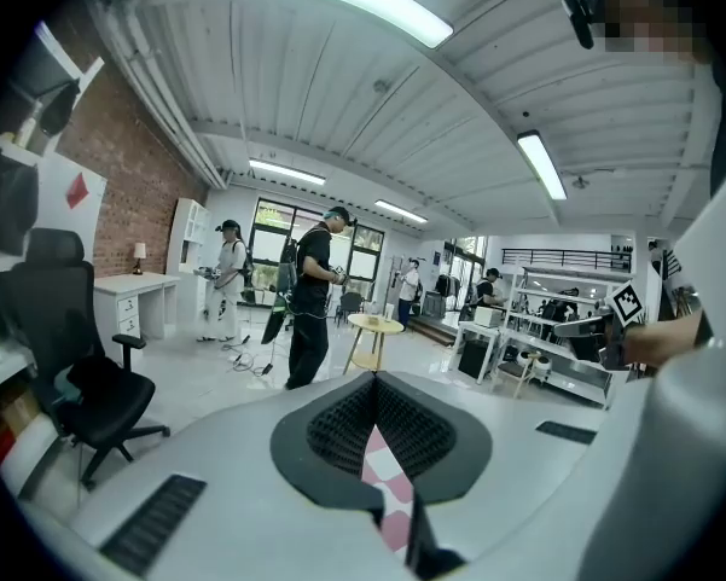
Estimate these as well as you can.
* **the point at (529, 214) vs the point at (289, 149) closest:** The point at (289, 149)
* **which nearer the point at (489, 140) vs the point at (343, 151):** The point at (489, 140)
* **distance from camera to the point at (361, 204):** 5.12 m
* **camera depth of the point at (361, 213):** 5.50 m
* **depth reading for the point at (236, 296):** 2.54 m
